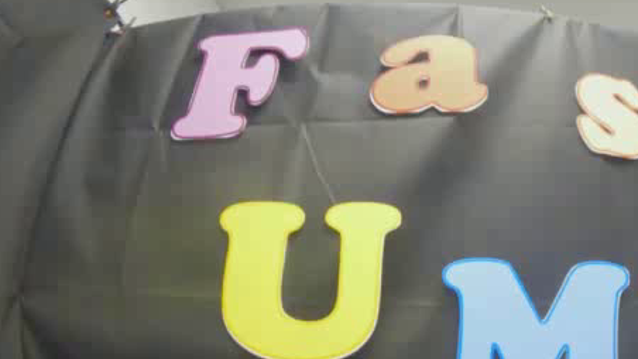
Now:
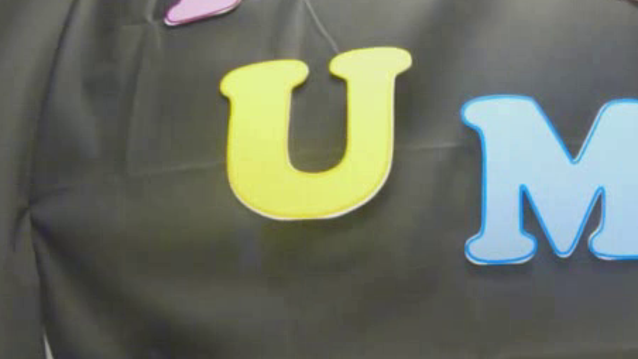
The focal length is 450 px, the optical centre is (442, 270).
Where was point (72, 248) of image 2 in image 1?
[61, 344]
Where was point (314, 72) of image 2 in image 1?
[310, 220]
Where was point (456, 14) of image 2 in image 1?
[445, 169]
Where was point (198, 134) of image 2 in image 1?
[194, 259]
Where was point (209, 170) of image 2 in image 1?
[204, 301]
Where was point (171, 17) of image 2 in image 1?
[177, 131]
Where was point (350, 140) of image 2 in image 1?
[340, 294]
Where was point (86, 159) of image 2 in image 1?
[84, 261]
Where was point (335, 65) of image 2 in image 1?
[330, 216]
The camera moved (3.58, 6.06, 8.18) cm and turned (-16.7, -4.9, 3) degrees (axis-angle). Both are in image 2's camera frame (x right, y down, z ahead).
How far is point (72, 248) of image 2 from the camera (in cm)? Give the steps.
Same point in image 1: (61, 344)
Lens distortion: too large to triangulate
Depth ≈ 76.5 cm
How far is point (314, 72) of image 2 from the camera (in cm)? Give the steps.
Same point in image 1: (310, 220)
Lens distortion: too large to triangulate
Depth ≈ 75.5 cm
